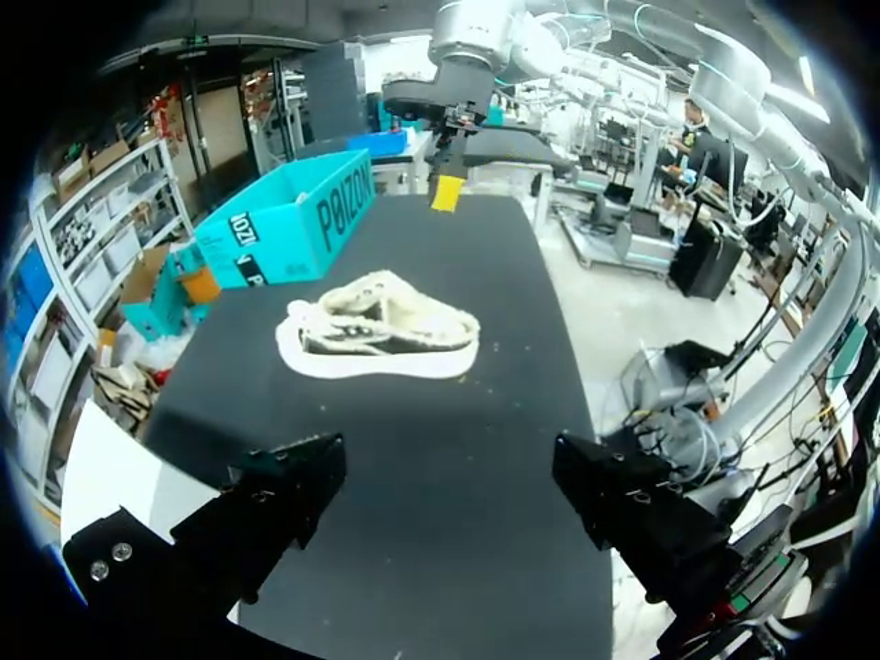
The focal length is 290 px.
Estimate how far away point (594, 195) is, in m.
2.627
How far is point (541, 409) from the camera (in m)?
0.318
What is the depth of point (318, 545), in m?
0.213
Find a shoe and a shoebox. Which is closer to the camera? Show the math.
Shoe: at (371, 326), depth: about 29.0 cm
Shoebox: at (285, 227), depth: about 40.1 cm
Compare the depths: 29.0 < 40.1
Answer: shoe
